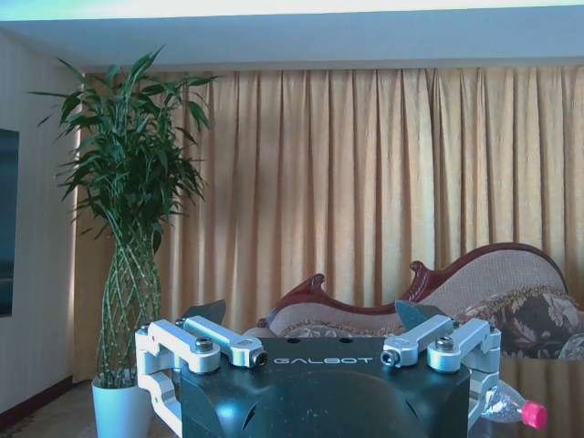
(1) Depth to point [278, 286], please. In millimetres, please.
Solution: 2611
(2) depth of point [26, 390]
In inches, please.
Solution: 87.4
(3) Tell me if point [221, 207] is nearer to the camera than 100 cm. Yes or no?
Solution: no
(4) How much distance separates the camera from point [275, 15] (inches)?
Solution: 73.7
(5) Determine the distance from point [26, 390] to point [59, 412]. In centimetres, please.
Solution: 25.1
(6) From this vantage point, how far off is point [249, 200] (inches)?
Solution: 103.9
